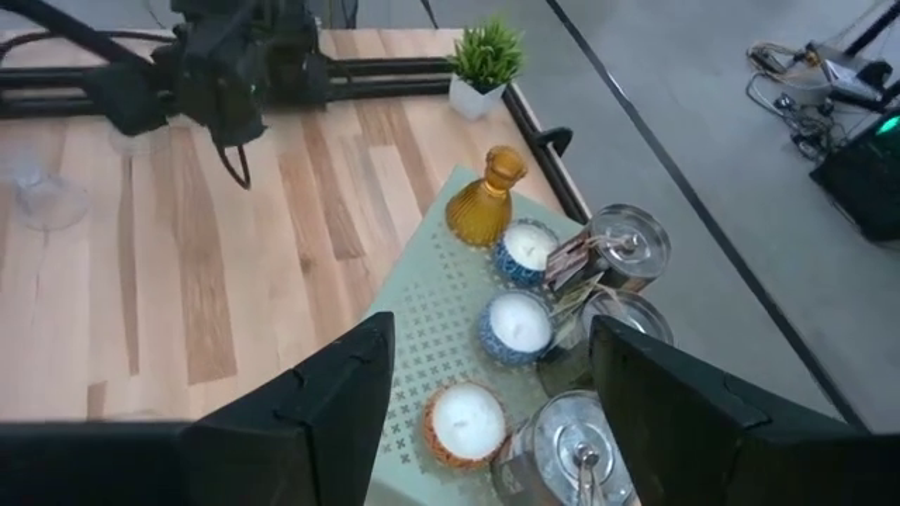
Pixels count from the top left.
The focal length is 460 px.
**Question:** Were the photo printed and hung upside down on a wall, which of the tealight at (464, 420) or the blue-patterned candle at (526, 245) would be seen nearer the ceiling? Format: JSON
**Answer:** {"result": "the tealight"}

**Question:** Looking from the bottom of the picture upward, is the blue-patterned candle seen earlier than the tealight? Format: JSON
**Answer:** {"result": "no"}

